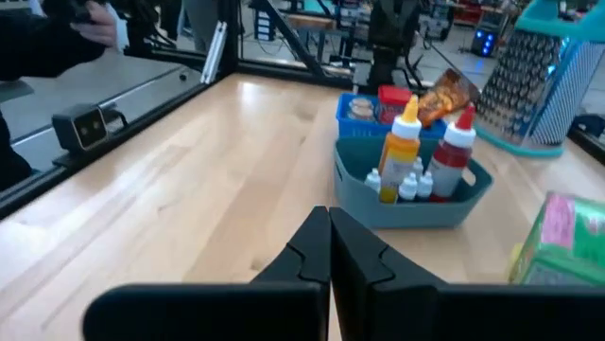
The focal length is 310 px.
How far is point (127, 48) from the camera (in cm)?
77.0
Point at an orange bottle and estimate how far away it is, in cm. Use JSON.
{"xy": [402, 142], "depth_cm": 31.2}
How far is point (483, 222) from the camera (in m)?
0.344
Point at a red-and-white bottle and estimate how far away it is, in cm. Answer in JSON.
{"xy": [450, 159], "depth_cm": 31.4}
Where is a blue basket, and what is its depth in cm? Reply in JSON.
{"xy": [354, 128], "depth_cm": 41.1}
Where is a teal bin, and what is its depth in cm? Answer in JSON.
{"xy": [357, 151], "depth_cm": 36.7}
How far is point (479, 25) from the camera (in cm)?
475.4
